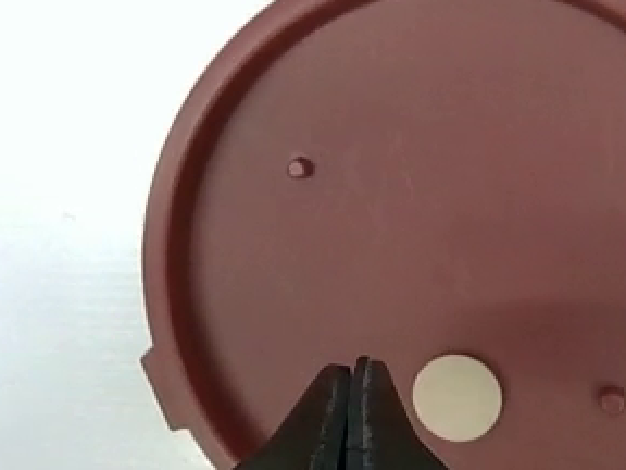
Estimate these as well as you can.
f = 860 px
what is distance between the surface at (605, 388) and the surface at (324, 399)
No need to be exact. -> Approximately 91 millimetres
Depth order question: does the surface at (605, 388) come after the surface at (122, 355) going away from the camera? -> No
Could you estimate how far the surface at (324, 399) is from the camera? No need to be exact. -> Approximately 122 millimetres
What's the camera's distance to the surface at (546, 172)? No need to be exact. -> Approximately 185 millimetres
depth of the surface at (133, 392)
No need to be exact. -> Approximately 326 millimetres
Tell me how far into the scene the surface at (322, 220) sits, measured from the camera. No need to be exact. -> Approximately 201 millimetres
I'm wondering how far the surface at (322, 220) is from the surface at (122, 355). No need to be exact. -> Approximately 151 millimetres
